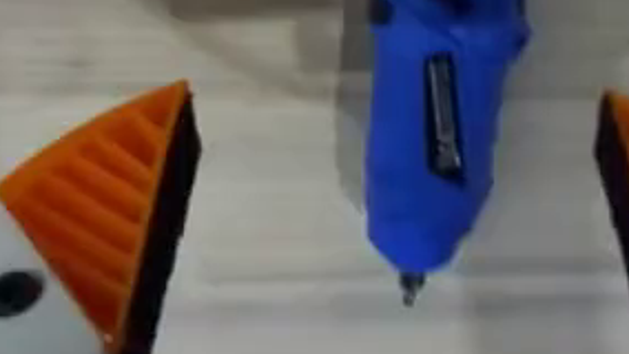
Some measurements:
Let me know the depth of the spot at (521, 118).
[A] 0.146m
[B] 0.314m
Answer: B
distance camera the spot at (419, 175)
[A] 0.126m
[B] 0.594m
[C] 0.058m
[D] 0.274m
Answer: D
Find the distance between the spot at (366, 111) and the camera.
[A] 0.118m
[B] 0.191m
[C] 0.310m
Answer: C
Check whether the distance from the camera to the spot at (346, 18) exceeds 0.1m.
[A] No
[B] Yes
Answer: B
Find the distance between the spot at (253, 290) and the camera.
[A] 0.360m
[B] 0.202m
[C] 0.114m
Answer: A
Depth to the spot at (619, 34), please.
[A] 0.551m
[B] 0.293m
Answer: B
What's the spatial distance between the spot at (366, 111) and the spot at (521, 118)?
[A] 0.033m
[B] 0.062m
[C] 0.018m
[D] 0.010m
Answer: B
